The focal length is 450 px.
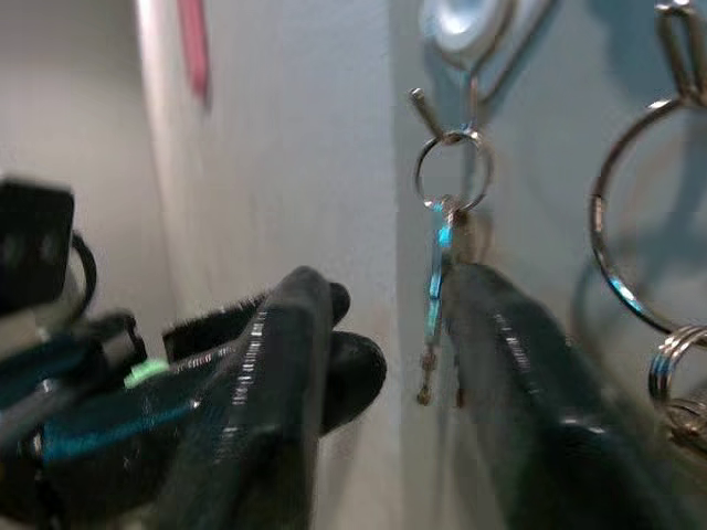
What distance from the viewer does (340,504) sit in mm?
282

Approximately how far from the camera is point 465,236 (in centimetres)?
14.0

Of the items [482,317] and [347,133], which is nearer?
[482,317]

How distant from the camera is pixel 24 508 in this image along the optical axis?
0.315ft

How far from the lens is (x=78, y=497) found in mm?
94

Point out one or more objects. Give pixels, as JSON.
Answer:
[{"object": "keys", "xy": [441, 266]}]

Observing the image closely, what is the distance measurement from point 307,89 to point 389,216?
120 millimetres

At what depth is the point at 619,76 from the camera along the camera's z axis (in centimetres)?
9.2

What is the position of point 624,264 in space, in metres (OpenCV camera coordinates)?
(0.057, 0.001, 0.094)

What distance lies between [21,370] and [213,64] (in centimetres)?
46.3

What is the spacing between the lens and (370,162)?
0.20 meters

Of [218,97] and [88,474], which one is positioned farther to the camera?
[218,97]

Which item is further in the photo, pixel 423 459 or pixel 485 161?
pixel 423 459

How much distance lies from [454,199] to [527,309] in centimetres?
7.2

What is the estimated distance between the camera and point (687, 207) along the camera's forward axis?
0.08 m

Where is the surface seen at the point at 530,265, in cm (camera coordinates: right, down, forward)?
(4.7, 0.1, 11.8)

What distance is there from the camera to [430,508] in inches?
7.09

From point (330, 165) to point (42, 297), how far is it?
0.484 ft
